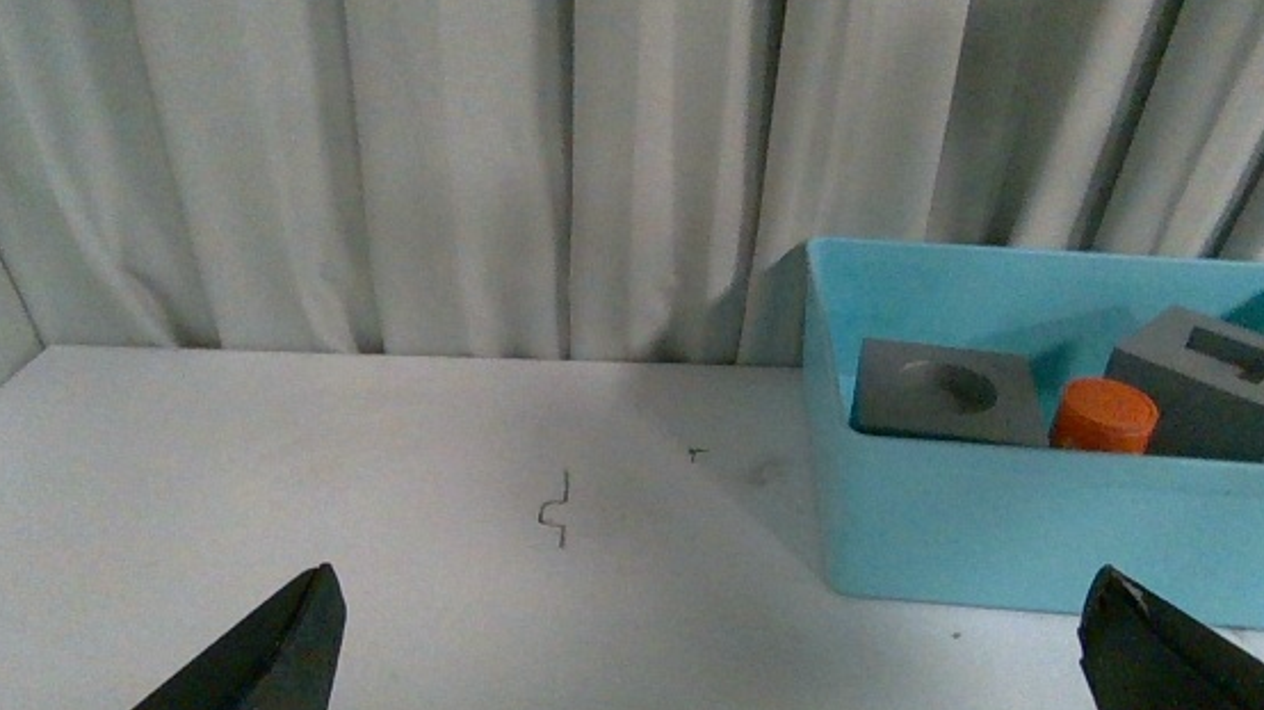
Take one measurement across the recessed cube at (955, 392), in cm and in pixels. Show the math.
Actual size ≈ 9.1 cm
Opposite edges: (857, 384), (1036, 400)
Apparent size = √((1036 - 857)² + (400 - 384)²) = 180 px
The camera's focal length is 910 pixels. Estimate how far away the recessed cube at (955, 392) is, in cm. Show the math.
Depth = focal length × actual size / apparent size = 910 × 9.1 / 180 = 46.0 cm
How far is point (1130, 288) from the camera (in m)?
0.59
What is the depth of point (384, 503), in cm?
53.1
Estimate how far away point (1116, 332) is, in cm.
61.0
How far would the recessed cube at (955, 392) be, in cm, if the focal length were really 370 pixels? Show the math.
Depth = focal length × actual size / apparent size = 370 × 9.1 / 180 = 18.7 cm
